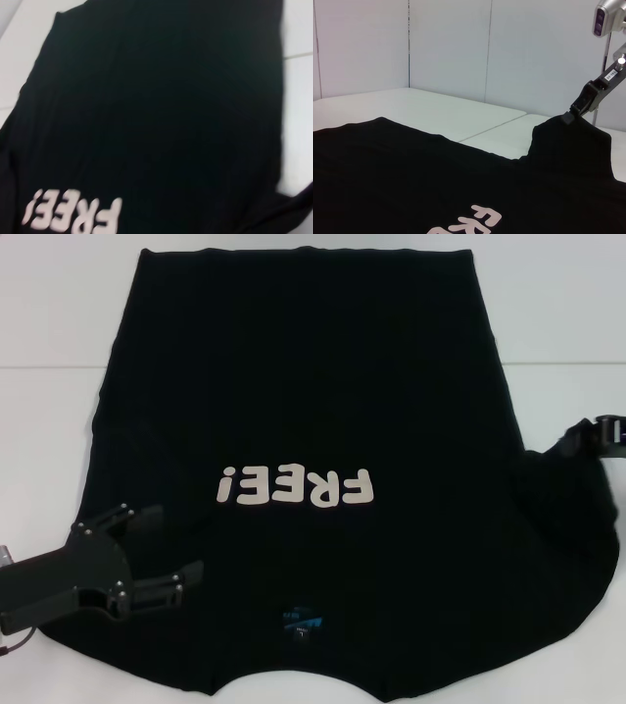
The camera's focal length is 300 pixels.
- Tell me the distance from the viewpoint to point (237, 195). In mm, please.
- 291 millimetres
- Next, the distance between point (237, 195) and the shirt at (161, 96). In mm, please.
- 181 millimetres
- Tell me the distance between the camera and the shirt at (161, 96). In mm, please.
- 420 millimetres
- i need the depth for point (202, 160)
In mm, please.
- 333 millimetres
